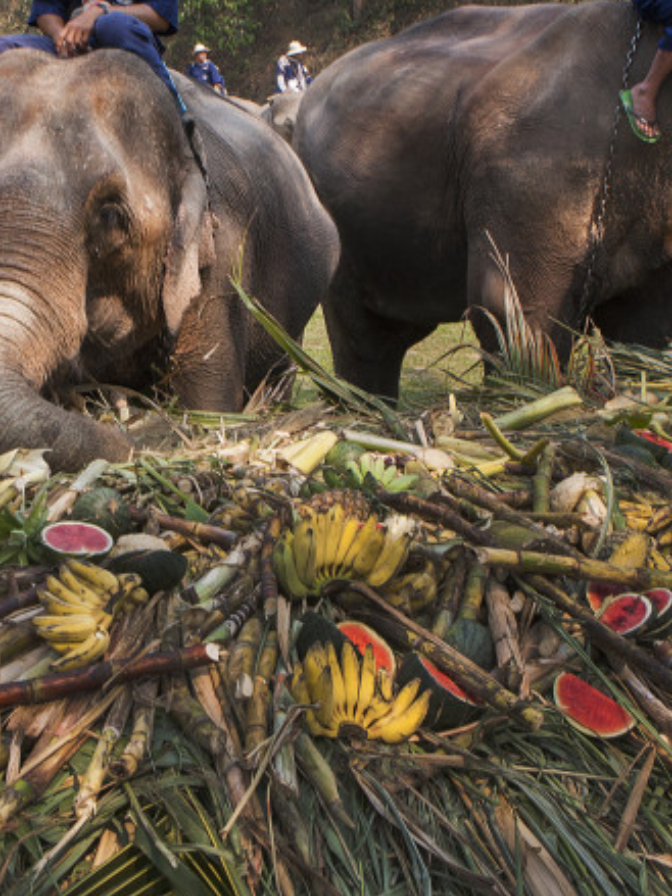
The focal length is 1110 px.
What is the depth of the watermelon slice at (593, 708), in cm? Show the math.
Opposite edges: (554, 681), (631, 729)
Physical span ≈ 13.6 cm
Apparent span = √((631 − 554)² + (729 − 681)²) = 91 px
Depth = focal length × physical span / apparent span = 1110 × 13.6 / 91 = 165.9 cm
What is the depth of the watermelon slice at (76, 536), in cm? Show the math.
Opposite edges: (39, 536), (114, 542)
Physical span ≈ 12.9 cm
Apparent span = √((114 − 39)² + (542 − 536)²) = 75 px
Depth = focal length × physical span / apparent span = 1110 × 12.9 / 75 = 190.9 cm
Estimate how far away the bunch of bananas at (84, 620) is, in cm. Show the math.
Opposite edges: (131, 573), (56, 668)
Physical span ≈ 19.4 cm
Apparent span = √((131 − 56)² + (668 − 573)²) = 121 px
Depth = focal length × physical span / apparent span = 1110 × 19.4 / 121 = 178.0 cm
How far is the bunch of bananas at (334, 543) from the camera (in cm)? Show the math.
Opposite edges: (275, 544), (411, 543)
Physical span ≈ 22.7 cm
Apparent span = √((411 − 275)² + (544 − 543)²) = 136 px
Depth = focal length × physical span / apparent span = 1110 × 22.7 / 136 = 185.3 cm
